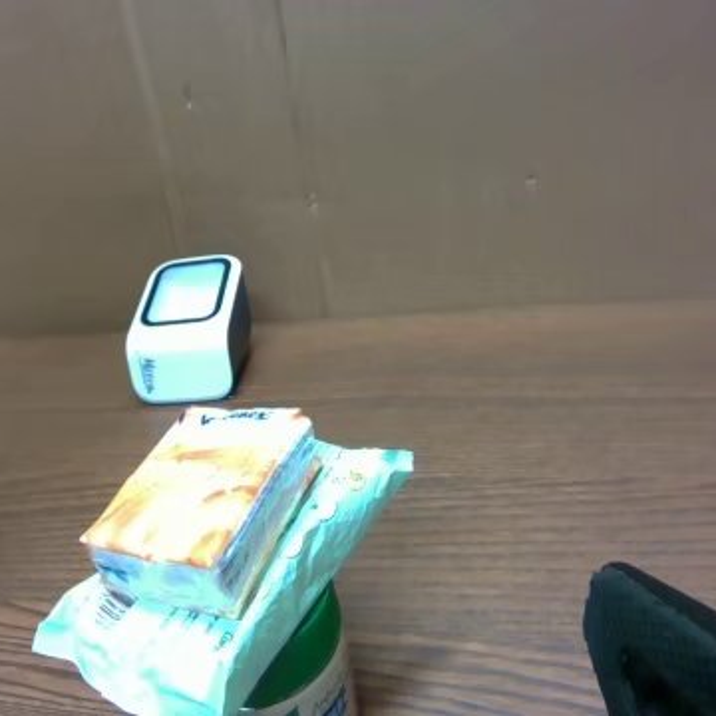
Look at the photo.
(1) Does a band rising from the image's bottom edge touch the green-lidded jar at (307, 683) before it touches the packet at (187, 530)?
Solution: yes
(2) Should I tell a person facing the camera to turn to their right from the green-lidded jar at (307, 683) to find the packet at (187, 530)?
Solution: yes
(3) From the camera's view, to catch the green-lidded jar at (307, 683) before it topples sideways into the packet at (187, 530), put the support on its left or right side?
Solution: left
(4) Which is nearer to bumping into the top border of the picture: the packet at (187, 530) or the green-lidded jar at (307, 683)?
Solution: the packet
